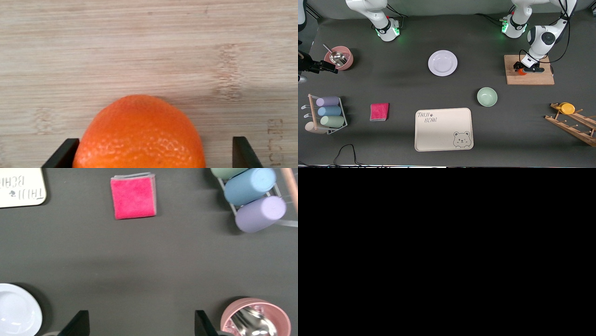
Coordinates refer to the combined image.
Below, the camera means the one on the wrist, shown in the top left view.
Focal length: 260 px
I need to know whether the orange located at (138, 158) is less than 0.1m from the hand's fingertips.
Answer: Yes.
